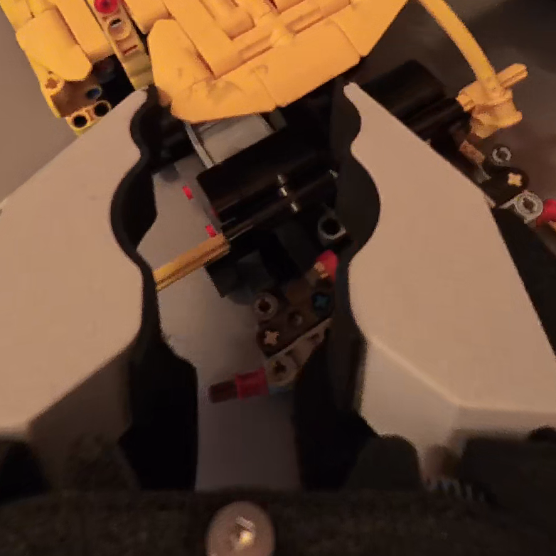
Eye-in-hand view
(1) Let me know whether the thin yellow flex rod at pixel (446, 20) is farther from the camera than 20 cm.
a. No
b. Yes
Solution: a.
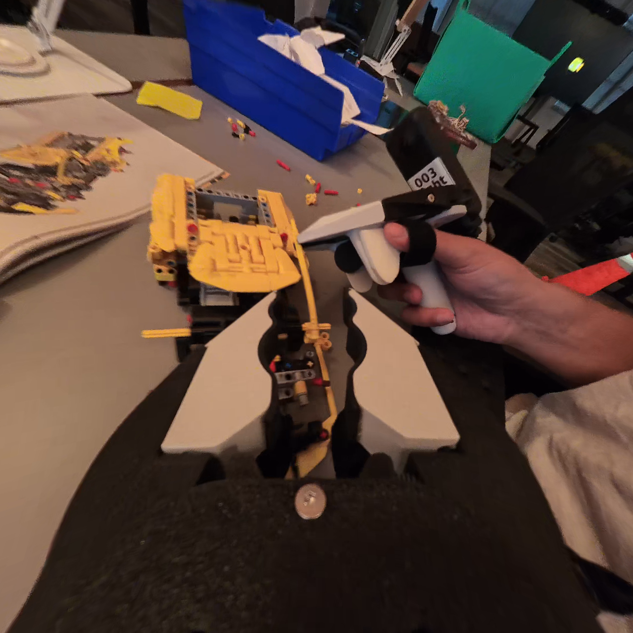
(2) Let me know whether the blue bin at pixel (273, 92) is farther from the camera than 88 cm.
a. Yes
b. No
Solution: b.
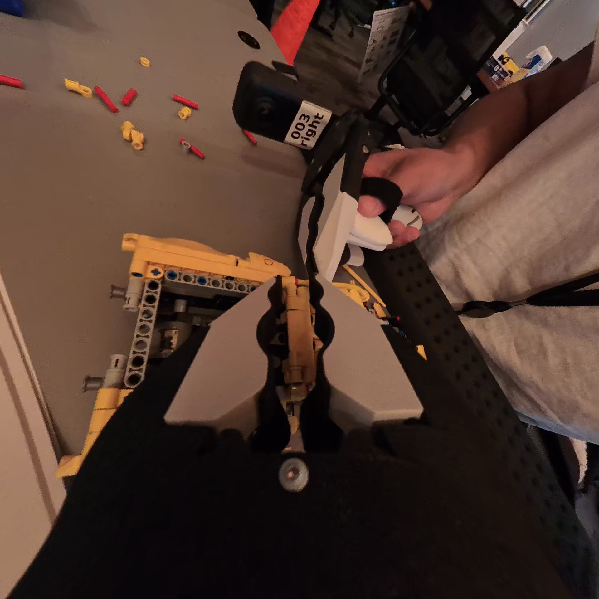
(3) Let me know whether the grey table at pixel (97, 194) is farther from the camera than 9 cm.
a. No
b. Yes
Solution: b.
